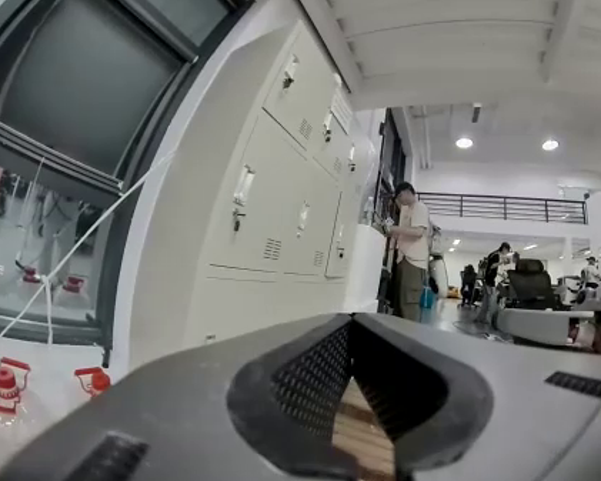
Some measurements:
distance from camera to the spot at pixel (399, 84)? No need to be exact.
=> Around 1587 millimeters
What's the camera depth reading for the spot at pixel (326, 194)? No need to be exact.
=> Around 937 millimeters
From where this photo was taken, how far away is the spot at pixel (297, 9)? No need to be exact.
=> Around 1063 millimeters
